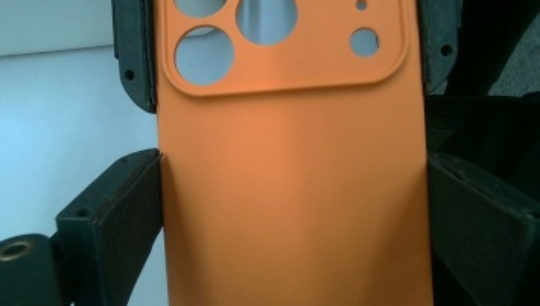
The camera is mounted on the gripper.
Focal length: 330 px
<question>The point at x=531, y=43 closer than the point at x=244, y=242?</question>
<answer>Nope</answer>
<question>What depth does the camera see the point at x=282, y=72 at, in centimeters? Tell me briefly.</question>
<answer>It's roughly 9.2 centimetres from the lens.</answer>
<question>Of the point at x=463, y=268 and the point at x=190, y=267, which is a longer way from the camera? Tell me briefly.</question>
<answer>Probably the point at x=190, y=267.</answer>
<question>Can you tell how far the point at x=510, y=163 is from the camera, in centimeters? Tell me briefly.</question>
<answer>About 24.4 centimetres from the camera.</answer>
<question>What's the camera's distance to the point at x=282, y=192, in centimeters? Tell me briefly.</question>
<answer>It's 9.2 centimetres away.</answer>
